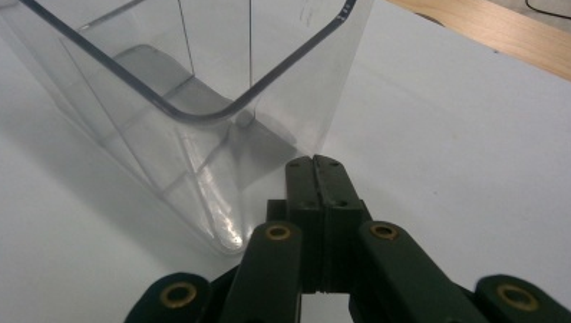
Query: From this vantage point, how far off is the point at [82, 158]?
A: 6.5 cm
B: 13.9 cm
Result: B
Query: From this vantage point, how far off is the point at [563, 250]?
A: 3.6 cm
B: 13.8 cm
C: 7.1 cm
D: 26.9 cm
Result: B
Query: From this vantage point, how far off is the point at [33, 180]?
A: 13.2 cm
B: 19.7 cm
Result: A
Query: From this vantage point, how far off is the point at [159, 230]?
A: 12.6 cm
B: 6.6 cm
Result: A
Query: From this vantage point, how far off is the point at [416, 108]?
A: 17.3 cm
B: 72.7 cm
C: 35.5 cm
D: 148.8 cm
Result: A
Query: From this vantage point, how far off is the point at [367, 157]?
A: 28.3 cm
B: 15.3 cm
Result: B
